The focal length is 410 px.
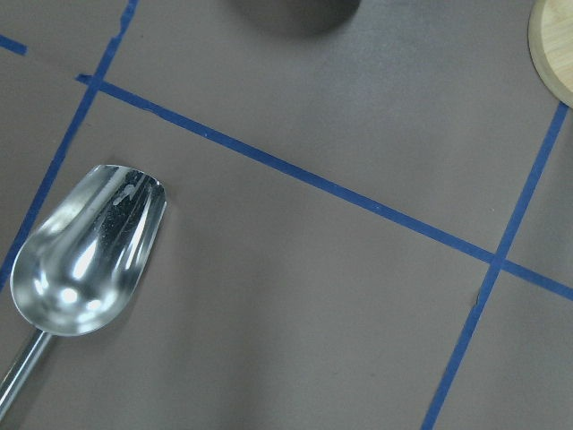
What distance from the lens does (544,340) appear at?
37.2 centimetres

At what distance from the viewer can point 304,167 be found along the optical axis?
37.9 centimetres

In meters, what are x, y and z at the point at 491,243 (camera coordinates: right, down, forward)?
(0.185, 0.027, 0.376)

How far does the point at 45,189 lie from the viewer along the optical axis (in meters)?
0.381

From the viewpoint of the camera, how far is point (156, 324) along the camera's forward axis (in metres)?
0.375

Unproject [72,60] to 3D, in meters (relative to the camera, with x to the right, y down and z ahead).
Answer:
(-0.200, -0.142, 0.383)

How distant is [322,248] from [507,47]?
25.5 centimetres

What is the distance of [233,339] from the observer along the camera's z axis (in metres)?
0.372

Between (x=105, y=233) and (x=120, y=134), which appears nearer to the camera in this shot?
(x=105, y=233)

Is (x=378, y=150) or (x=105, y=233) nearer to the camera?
(x=105, y=233)

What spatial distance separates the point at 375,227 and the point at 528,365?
18.5 cm

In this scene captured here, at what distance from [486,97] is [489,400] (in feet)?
0.905

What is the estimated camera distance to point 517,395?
37.0cm

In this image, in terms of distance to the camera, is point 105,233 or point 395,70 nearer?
point 105,233

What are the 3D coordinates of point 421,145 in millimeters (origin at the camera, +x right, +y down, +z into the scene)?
(123, -62, 380)

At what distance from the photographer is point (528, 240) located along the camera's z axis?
0.376 m

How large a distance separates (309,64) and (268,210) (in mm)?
140

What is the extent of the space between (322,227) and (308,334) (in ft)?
0.320

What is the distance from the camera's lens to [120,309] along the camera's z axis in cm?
35.9

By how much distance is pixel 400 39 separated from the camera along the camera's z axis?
0.384m

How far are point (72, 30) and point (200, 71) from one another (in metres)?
0.127
